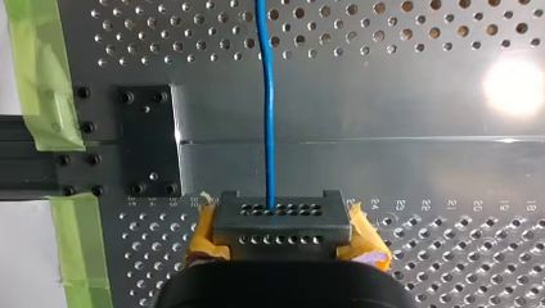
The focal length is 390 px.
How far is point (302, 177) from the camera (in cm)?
33.0
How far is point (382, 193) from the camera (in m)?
0.323
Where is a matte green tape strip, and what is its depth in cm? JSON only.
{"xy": [40, 59], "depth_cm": 33.7}
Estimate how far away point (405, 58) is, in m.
0.296
